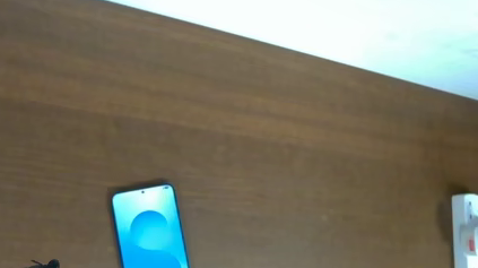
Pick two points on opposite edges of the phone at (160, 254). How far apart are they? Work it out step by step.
Actual size: about 7.4 cm
Endpoints: (122, 262), (186, 250)
Apparent size = sqrt((186 - 122)^2 + (262 - 250)^2) = 65 px
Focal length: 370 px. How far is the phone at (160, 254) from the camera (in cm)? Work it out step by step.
Distance = focal length * actual size / apparent size = 370 * 7.4 / 65 = 42.1 cm
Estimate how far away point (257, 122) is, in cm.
52.1
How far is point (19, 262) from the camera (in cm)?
38.4
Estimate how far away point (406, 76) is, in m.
0.64
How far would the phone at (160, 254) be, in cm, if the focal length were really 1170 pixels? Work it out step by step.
Distance = focal length * actual size / apparent size = 1170 * 7.4 / 65 = 133.2 cm
